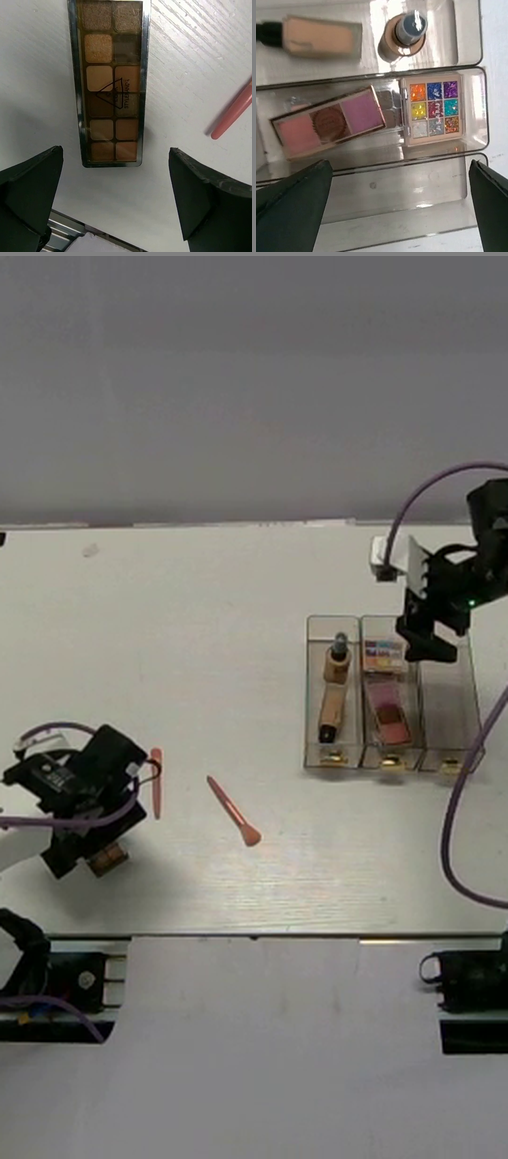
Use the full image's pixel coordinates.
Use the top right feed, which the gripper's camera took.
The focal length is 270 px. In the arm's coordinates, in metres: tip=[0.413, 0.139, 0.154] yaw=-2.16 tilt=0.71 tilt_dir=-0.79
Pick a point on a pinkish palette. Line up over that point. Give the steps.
Pinkish palette: at (329, 121)
Where the gripper would land: (383, 129)
Offset right in the image ~ -0.053 m
Offset up in the image ~ 0.009 m
Image right, in the arm's axes = (cos(yaw), sin(yaw)) = (cos(-2.16), sin(-2.16)) = (-0.556, -0.831)
Image up, in the arm's axes = (-sin(yaw), cos(yaw)) = (0.831, -0.556)
Move = offset right * image right + offset up * image up = -0.053 * (-0.556, -0.831) + 0.009 * (0.831, -0.556) = (0.037, 0.039) m
Goal = tip + move = (0.413, 0.139) + (0.037, 0.039) = (0.450, 0.178) m
Length of the move = sqrt(0.037**2 + 0.039**2) = 0.054 m
Lined up to begin with (within 0.02 m)? 0.054 >= 0.02, so no
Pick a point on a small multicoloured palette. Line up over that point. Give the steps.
Small multicoloured palette: at (431, 109)
Where the gripper would land: (383, 129)
Offset right in the image ~ 0.052 m
Offset up in the image ~ 0.020 m
Image right, in the arm's axes = (cos(yaw), sin(yaw)) = (cos(-2.16), sin(-2.16)) = (-0.556, -0.831)
Image up, in the arm's axes = (-sin(yaw), cos(yaw)) = (0.831, -0.556)
Move = offset right * image right + offset up * image up = 0.052 * (-0.556, -0.831) + 0.020 * (0.831, -0.556) = (-0.012, -0.054) m
Goal = tip + move = (0.413, 0.139) + (-0.012, -0.054) = (0.401, 0.085) m
Length of the move = sqrt((-0.012)**2 + (-0.054)**2) = 0.055 m
Lined up to begin with (within 0.02 m)? 0.055 >= 0.02, so no
